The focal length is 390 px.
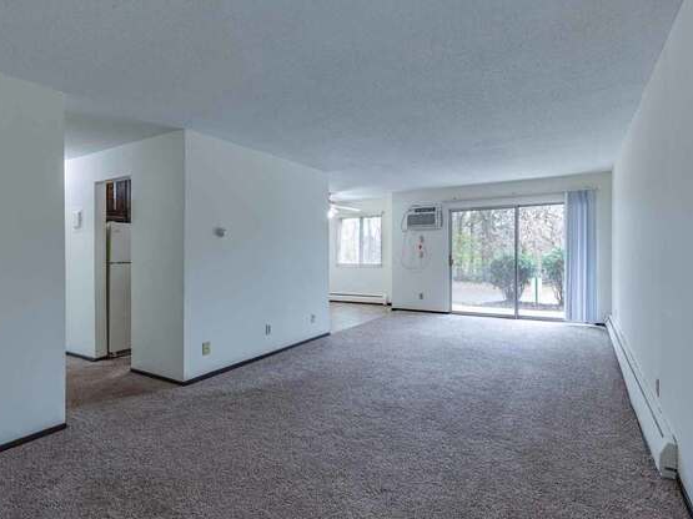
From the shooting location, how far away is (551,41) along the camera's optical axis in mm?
2027

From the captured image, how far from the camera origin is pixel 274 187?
454cm

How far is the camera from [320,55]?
2214mm

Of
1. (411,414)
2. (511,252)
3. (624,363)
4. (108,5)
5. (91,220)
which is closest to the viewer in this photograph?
(108,5)

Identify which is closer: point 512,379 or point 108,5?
point 108,5

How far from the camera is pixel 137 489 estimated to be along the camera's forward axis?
6.49ft

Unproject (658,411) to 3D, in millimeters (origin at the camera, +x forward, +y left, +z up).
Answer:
(2188, -1852, -899)

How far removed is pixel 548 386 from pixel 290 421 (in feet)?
7.08

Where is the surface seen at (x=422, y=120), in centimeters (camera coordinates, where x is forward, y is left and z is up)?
(328, -66, 119)

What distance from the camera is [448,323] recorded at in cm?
598

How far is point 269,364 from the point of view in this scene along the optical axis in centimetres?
406

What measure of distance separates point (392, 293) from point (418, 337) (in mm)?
2458

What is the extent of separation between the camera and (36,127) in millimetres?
2688

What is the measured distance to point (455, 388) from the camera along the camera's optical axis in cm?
323

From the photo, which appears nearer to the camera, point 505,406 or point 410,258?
point 505,406

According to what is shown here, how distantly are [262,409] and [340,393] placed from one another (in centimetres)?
64

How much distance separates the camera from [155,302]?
377 centimetres

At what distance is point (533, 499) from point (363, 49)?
2441mm

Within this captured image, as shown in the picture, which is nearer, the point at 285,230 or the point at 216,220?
the point at 216,220

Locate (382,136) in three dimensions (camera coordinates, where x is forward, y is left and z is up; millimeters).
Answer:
(3760, -361, 1196)

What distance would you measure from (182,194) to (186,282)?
0.79m

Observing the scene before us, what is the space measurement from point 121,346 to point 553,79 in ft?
16.2

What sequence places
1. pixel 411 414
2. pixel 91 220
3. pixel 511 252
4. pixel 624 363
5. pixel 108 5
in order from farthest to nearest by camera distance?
pixel 511 252 → pixel 91 220 → pixel 624 363 → pixel 411 414 → pixel 108 5
